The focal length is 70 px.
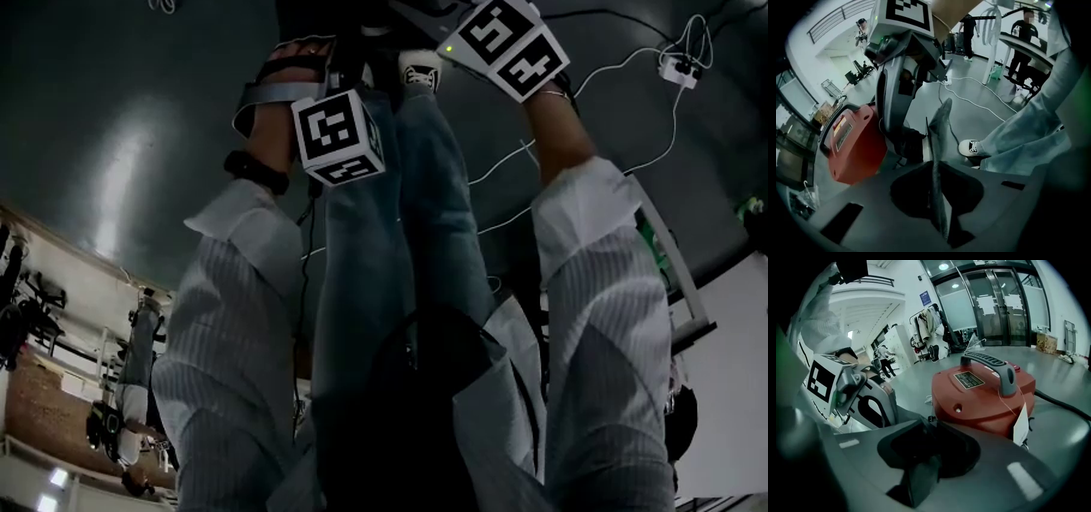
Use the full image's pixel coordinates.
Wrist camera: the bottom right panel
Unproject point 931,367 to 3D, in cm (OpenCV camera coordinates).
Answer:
(-2.3, -38.9, 168.9)

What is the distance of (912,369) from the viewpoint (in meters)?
2.051

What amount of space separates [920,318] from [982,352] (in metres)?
1.883

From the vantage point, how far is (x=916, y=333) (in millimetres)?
2063

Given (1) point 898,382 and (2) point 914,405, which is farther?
(1) point 898,382

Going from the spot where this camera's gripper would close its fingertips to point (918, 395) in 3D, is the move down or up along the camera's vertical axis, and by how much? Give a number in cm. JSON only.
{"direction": "down", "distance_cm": 9.4}

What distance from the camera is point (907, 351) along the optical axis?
2.583 meters

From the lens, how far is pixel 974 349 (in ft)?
5.649

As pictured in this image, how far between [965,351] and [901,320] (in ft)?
8.538

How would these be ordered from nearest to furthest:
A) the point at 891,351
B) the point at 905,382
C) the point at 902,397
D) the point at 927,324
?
1. the point at 902,397
2. the point at 905,382
3. the point at 927,324
4. the point at 891,351

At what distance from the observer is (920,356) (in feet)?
8.985

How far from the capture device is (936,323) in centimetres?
162.6

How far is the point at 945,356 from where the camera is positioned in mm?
1954

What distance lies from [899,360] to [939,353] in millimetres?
1904

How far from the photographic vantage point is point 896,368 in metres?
3.531

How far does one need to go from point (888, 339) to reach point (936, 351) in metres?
2.238

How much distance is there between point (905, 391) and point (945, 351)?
156.6 centimetres

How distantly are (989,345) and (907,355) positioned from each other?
110.37 inches

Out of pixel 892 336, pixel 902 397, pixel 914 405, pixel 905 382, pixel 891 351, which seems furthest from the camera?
pixel 891 351

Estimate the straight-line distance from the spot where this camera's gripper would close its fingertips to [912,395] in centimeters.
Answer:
89.0

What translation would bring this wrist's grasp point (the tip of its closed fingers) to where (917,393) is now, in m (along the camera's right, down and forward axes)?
(-0.187, 0.076, 0.844)

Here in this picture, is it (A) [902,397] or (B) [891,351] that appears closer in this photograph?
(A) [902,397]

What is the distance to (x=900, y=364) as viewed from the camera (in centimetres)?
305.8

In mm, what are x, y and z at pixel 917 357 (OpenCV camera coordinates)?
(-590, -1078, 2927)

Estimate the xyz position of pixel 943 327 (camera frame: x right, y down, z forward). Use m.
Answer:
(0.284, -1.471, 1.654)

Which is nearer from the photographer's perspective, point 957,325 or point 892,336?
point 957,325

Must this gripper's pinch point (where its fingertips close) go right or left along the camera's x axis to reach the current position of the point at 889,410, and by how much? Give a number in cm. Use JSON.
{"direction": "left", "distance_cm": 7.7}
